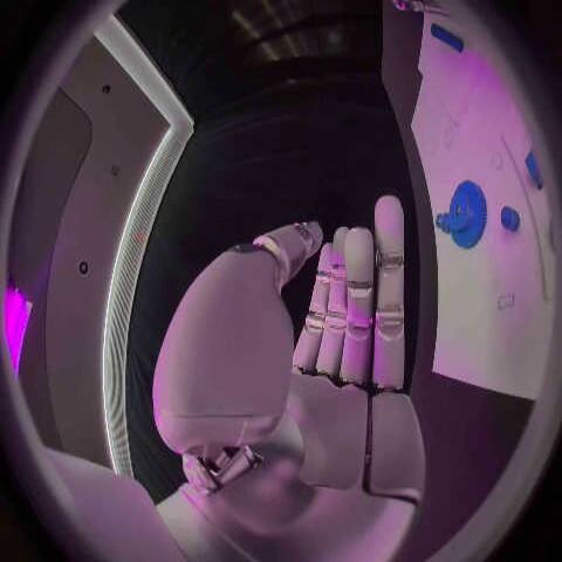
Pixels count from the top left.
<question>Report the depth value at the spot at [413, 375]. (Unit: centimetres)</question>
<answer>22.2 cm</answer>
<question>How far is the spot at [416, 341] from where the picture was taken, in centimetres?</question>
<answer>23.7 cm</answer>
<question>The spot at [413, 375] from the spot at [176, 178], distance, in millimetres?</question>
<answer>1611 mm</answer>
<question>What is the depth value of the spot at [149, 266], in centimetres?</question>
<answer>98.5 cm</answer>
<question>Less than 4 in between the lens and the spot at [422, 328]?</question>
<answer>no</answer>
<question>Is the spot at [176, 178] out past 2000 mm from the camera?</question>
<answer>no</answer>
